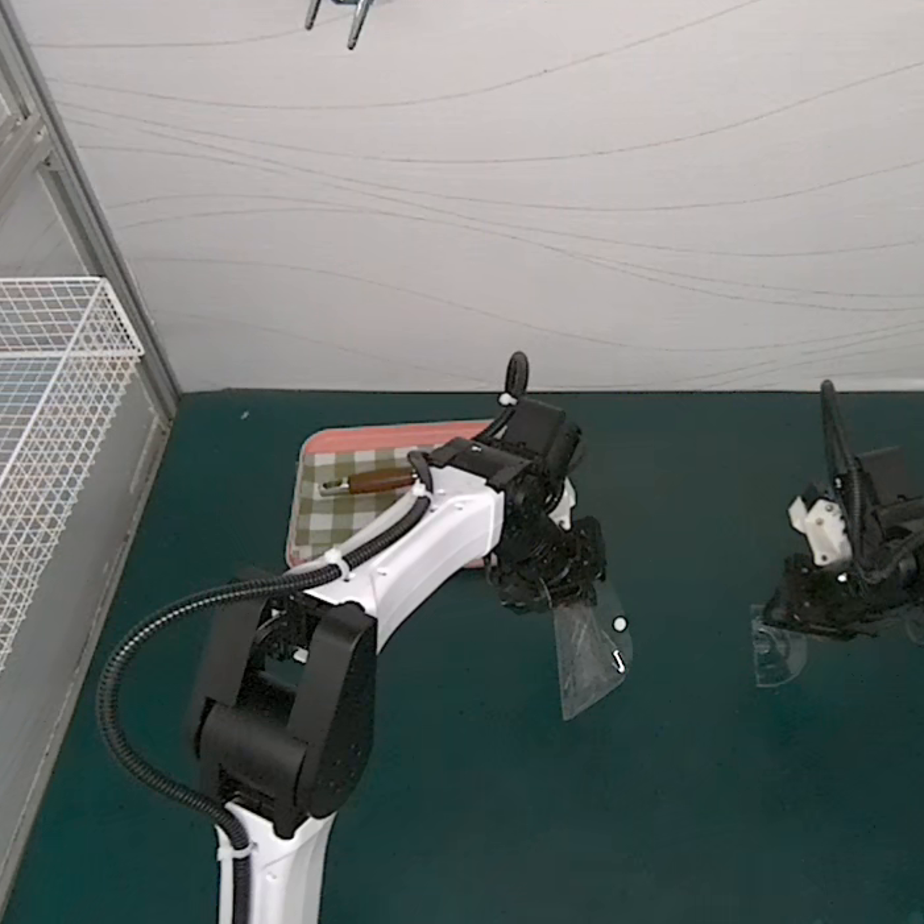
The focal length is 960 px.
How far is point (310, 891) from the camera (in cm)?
62.0
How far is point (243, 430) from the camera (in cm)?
120.2
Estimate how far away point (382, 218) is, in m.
1.056
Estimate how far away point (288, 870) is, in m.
0.576
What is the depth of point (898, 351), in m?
1.231
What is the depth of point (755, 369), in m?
1.238
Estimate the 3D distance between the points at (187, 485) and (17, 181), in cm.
38.8
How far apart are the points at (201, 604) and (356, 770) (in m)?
0.143
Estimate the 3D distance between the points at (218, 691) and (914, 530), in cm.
49.1
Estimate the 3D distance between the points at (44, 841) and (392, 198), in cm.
72.5
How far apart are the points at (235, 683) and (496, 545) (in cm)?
21.5
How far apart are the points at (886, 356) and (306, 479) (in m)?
0.731
